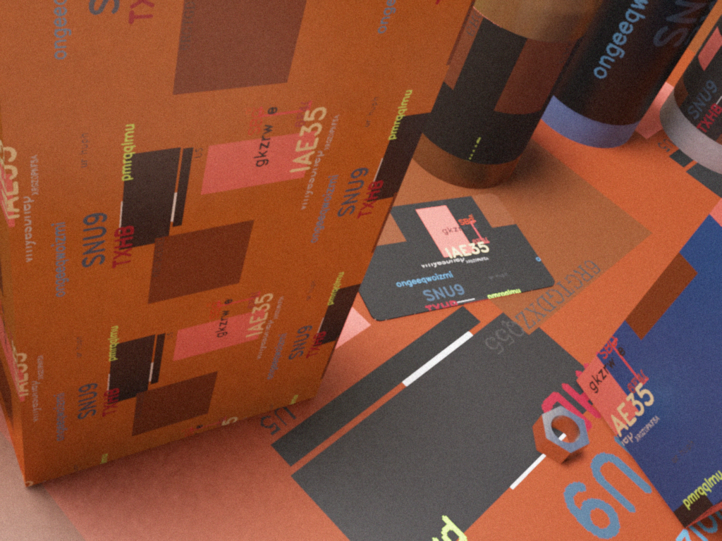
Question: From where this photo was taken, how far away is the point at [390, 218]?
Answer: It's roughly 34.9 centimetres from the lens.

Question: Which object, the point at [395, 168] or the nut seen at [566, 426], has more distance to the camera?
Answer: The farther one is the nut seen at [566, 426].

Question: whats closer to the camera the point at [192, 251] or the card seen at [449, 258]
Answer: The point at [192, 251] is nearer.

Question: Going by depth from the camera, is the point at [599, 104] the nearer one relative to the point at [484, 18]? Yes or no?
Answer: no

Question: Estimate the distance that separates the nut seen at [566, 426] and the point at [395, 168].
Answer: About 13.8 centimetres, straight-line.

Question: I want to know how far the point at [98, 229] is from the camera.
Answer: Close to 17.2 centimetres.

